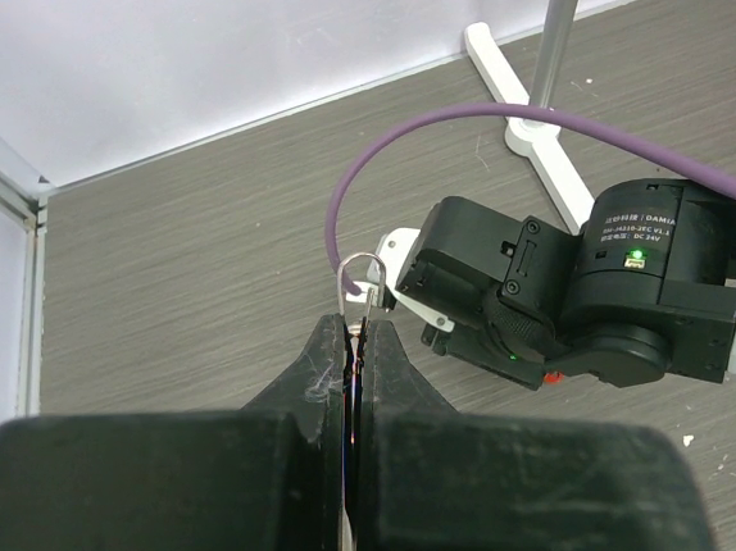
Q: Find the distance between the spot at pixel (132, 150) and the camera.
A: 662 mm
Q: Say the depth of the spot at pixel (545, 408).
A: 449 mm
Q: What's the z-distance of the spot at pixel (663, 345) from the camera?
A: 203 mm
Q: Quick check: how far is the spot at pixel (132, 150) from the spot at pixel (663, 37)?
A: 700 mm
Q: The spot at pixel (545, 408) from the spot at pixel (663, 345), distance?
A: 266 mm
Q: In terms of distance to the camera, which is greater: the spot at pixel (663, 37) or the spot at pixel (516, 273)?
A: the spot at pixel (663, 37)
Q: i need the depth for the spot at pixel (35, 353)
A: 556 mm
